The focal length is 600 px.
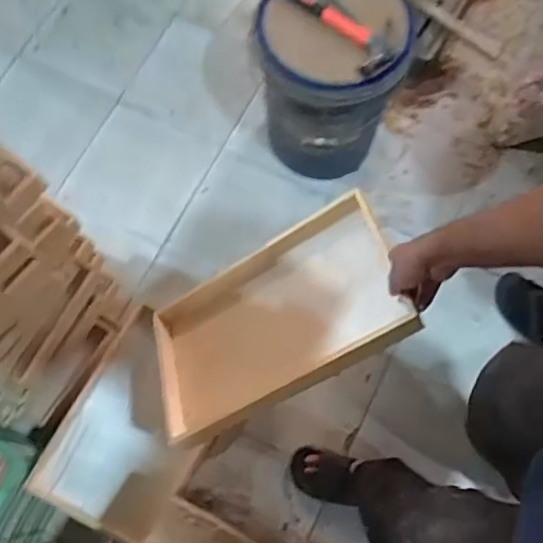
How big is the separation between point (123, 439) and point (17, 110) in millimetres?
1005

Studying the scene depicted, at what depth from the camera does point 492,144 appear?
1.510 metres

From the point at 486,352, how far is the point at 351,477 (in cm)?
41.4

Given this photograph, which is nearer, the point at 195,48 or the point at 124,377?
the point at 124,377

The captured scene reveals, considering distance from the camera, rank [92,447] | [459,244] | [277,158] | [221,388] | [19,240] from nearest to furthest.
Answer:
[459,244], [19,240], [221,388], [92,447], [277,158]

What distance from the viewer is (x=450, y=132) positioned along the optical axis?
1.523 m

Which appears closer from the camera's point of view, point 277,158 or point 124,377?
point 124,377

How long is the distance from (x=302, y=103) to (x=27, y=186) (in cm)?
59.3

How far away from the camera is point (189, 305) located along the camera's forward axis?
958 mm

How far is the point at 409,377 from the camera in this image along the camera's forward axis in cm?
129.4

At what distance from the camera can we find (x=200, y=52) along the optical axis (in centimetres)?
153.0

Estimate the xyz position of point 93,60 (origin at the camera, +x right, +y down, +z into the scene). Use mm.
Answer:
(-453, -528, 1586)

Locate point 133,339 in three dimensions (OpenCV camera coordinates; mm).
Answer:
(-256, 133, 1102)

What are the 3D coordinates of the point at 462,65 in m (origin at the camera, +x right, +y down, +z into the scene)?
(0.493, -0.519, 1.570)

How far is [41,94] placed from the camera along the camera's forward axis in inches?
63.75

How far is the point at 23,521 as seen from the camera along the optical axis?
1.083 meters

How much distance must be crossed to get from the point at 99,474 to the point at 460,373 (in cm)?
78.1

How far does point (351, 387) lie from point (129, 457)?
1.647ft

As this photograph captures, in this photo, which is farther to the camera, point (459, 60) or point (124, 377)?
point (459, 60)

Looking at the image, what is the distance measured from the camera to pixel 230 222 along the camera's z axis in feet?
4.988

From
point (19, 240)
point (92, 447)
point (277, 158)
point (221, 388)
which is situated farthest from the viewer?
point (277, 158)

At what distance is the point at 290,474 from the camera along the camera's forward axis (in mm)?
1245

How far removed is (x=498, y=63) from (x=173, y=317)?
1.134 metres
